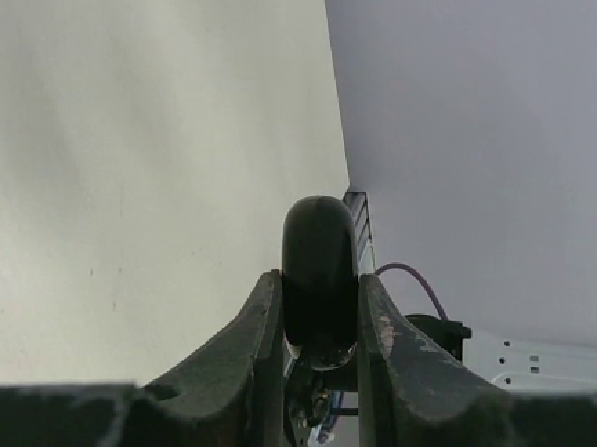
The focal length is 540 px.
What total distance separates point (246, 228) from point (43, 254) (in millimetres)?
203

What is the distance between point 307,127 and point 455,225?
1.079 ft

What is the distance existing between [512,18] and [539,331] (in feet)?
1.578

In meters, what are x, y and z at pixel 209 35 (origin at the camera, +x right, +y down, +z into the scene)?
(-0.060, -0.128, 0.367)

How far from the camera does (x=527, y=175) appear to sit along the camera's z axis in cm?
71.4

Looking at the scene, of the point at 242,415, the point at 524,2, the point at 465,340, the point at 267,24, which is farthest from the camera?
the point at 524,2

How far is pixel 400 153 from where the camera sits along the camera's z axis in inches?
29.76

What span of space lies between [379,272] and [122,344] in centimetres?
57.9

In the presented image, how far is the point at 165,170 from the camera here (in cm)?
31.8

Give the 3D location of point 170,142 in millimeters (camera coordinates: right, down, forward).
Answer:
(-75, -48, 322)

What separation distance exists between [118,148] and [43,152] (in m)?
0.050

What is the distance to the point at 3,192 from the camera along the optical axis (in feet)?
0.699

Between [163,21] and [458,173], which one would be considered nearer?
[163,21]

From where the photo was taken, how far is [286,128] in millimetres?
509

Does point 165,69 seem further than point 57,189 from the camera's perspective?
Yes

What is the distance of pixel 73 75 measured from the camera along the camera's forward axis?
0.813ft

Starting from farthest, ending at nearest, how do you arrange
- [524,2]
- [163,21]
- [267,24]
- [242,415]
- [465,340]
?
[524,2] > [465,340] > [267,24] > [163,21] > [242,415]

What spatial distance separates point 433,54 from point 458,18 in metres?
0.053

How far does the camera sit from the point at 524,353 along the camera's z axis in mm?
494

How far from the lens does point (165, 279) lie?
0.318m

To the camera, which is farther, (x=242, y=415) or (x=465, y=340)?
(x=465, y=340)

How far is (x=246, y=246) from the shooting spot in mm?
423

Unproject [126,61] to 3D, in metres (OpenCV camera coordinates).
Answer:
(-0.089, -0.085, 0.284)
